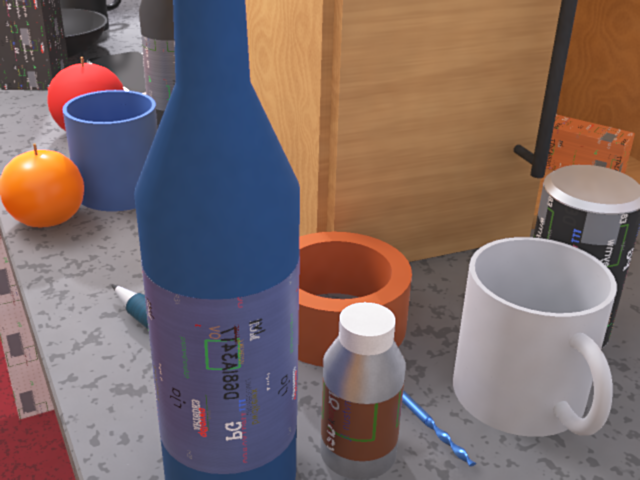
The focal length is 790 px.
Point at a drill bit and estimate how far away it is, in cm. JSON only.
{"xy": [438, 431], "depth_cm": 48.9}
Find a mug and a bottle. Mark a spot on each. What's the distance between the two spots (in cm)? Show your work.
Mug: at (533, 349), depth ≈ 46.0 cm
Bottle: at (362, 394), depth ≈ 42.7 cm
Offset across the image ≈ 10.3 cm
Depth offset = 46.0 − 42.7 = 3.3 cm
Straight-line distance = √(offset across the image² + depth offset²) = √(10.3² + 3.3²) = 10.8 cm
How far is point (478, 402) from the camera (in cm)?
50.0
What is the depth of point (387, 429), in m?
0.446
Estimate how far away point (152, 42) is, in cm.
79.7
